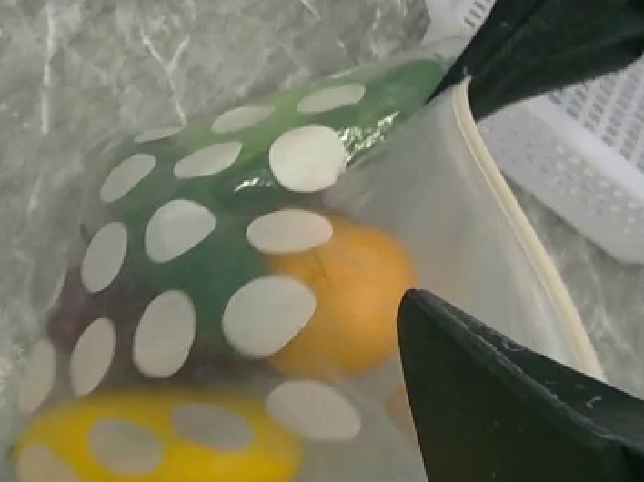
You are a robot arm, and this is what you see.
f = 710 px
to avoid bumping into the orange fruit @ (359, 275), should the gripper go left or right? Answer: Left.
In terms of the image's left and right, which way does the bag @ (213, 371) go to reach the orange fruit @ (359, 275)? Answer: Right.
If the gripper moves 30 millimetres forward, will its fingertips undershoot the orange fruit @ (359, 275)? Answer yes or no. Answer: Yes.
